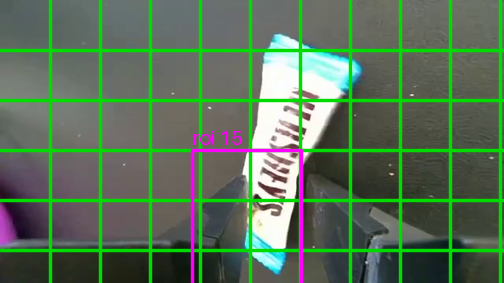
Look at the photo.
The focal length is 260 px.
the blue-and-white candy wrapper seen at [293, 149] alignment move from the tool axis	Right by 3 mm / up by 18 mm.
